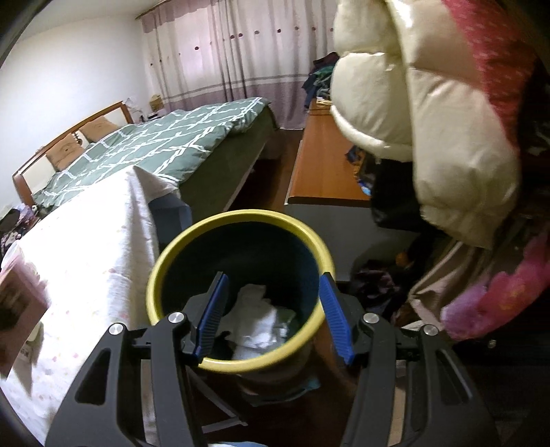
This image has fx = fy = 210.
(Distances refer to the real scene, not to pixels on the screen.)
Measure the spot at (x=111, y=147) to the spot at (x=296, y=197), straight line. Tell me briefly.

About 7.0 feet, straight-line.

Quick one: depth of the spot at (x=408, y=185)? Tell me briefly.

Close to 0.9 feet.

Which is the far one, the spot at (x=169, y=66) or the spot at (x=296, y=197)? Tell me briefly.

Probably the spot at (x=169, y=66).

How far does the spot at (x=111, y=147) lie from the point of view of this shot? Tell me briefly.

Approximately 5.2 feet.

